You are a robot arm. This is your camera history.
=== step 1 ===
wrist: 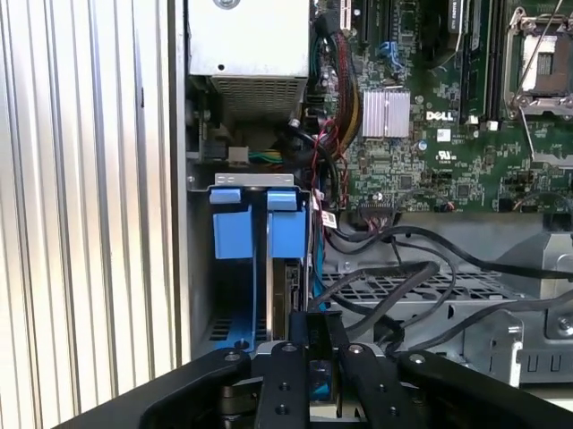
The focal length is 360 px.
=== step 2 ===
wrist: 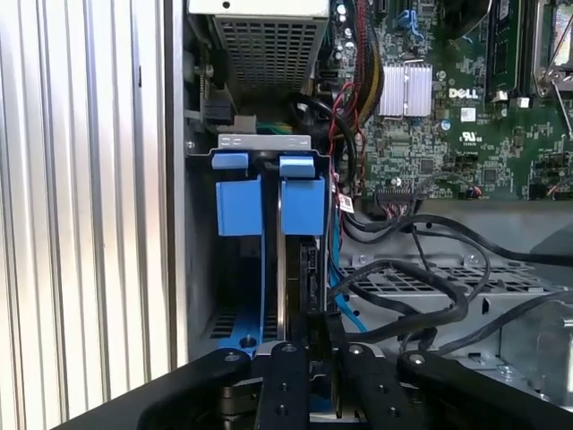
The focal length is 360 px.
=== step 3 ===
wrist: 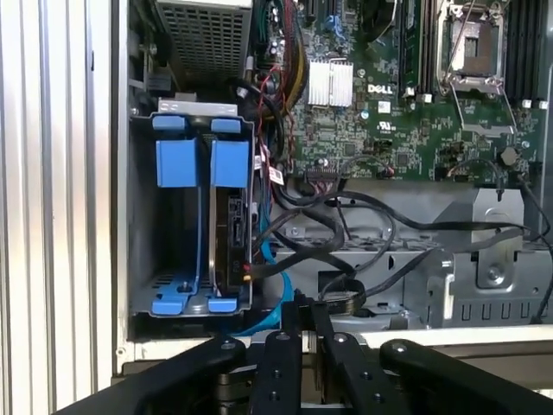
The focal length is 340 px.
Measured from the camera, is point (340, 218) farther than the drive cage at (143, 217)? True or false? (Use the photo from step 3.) true
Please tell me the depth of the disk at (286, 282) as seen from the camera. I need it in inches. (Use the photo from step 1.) Close to 8.3 inches.
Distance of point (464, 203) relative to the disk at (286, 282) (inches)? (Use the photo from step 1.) My estimate is 9.1 inches.
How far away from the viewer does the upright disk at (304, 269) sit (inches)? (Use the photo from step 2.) The camera is 7.1 inches from the upright disk at (304, 269).
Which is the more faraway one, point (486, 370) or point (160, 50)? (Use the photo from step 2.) point (160, 50)
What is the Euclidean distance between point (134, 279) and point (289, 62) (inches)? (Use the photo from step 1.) The distance is about 10.5 inches.
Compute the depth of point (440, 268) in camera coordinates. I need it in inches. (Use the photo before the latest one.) That's 12.8 inches.
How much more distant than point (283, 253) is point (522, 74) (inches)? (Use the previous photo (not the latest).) Around 4.7 inches, I think.
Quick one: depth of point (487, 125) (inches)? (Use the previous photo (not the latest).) That's 12.3 inches.
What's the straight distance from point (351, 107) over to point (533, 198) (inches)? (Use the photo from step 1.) I'd say 8.9 inches.
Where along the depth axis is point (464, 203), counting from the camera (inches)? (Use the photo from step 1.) Somewhere near 13.8 inches.
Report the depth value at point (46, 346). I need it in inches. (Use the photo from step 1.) It's about 13.8 inches away.
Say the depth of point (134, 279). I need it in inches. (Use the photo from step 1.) The depth is 13.9 inches.
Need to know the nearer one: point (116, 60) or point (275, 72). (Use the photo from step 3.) Point (116, 60) is closest.
